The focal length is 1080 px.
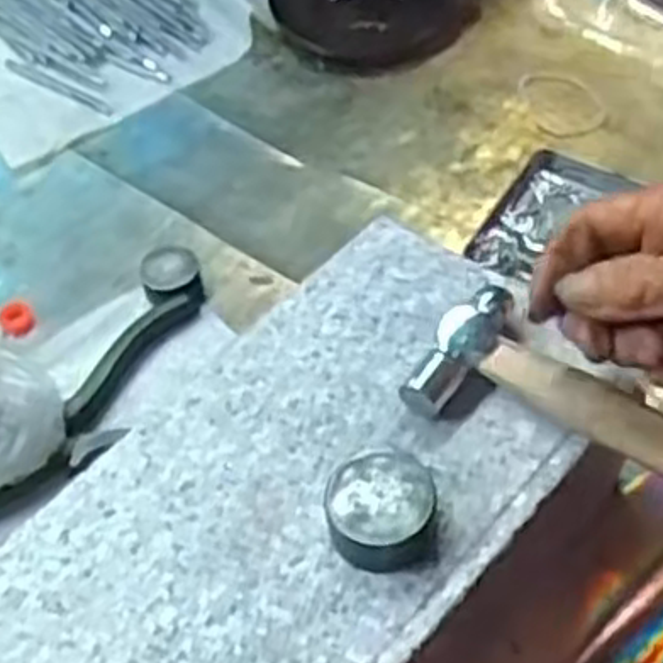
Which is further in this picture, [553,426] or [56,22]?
[56,22]

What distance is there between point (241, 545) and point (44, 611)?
0.070 meters

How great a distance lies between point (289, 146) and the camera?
63.8 cm

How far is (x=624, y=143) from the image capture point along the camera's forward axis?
610 mm

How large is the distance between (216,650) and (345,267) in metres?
0.174

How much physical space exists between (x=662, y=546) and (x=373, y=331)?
0.162 meters

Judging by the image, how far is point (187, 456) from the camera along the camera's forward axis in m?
0.413

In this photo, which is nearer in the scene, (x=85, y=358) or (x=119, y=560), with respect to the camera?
(x=119, y=560)

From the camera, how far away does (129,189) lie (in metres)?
0.629

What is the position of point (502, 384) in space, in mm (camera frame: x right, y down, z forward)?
(66, 20, 410)

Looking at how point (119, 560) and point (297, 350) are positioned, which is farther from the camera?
point (297, 350)

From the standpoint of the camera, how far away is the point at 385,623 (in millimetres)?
365

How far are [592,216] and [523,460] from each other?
9.3 centimetres

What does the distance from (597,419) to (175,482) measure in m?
0.157

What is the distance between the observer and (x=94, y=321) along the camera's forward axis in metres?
0.567

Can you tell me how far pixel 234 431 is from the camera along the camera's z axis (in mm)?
419

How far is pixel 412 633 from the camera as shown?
0.362 meters

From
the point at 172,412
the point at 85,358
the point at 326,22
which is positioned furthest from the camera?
the point at 326,22

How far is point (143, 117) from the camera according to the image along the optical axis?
0.667 meters

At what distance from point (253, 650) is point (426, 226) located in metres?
0.294

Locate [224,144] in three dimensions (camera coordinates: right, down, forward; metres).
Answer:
(-0.064, -0.112, 0.646)

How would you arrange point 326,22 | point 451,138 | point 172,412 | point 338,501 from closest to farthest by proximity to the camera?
point 338,501 → point 172,412 → point 451,138 → point 326,22

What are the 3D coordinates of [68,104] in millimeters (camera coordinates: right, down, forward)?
(-167, -145, 688)
